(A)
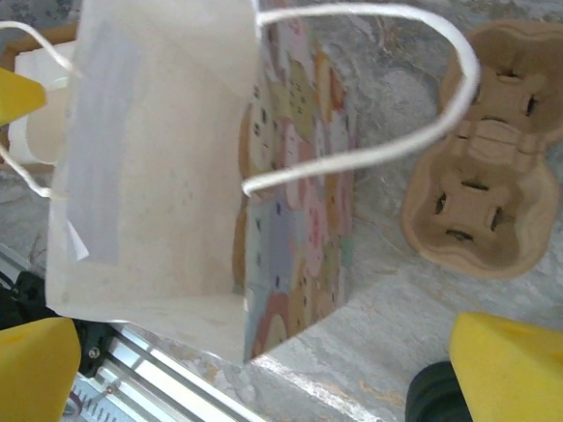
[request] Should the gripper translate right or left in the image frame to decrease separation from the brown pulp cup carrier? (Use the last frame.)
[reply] right
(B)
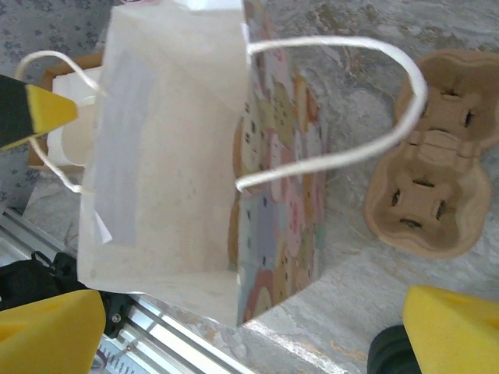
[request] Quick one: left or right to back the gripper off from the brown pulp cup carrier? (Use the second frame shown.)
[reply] left
